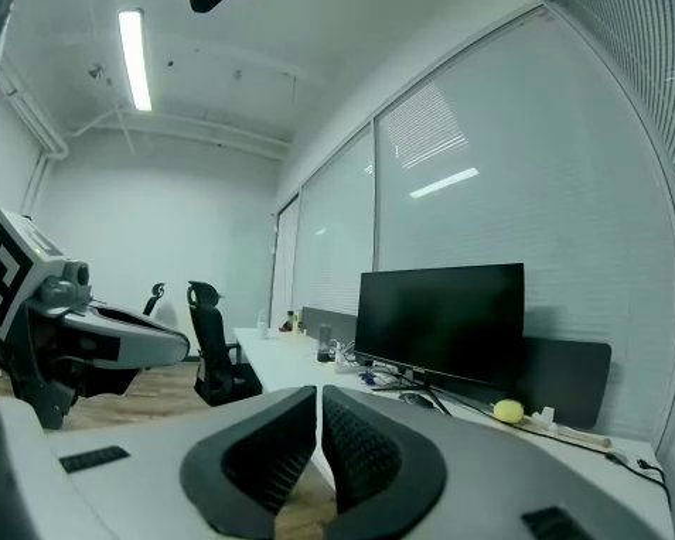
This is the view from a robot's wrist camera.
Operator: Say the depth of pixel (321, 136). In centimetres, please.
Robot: 233 cm
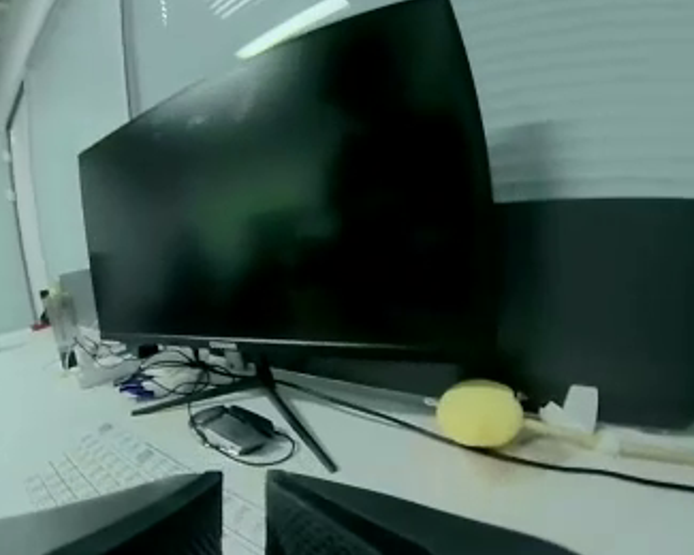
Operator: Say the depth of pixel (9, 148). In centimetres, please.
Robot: 172 cm
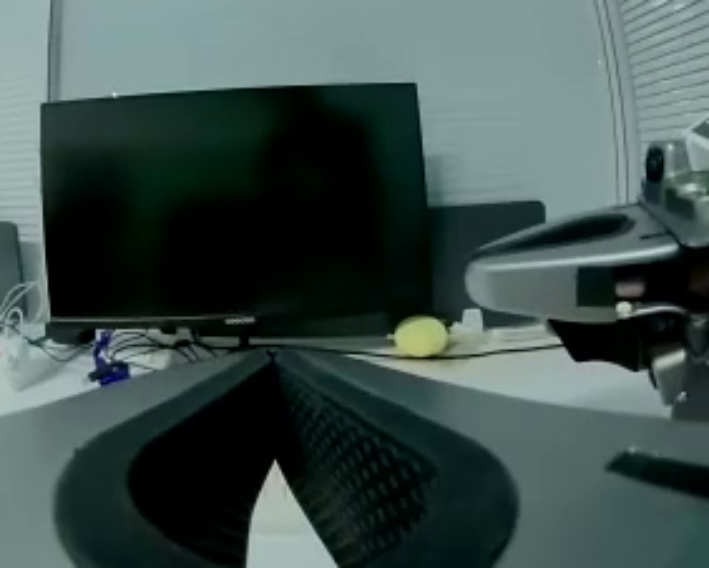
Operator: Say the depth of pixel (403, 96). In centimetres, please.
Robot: 57 cm
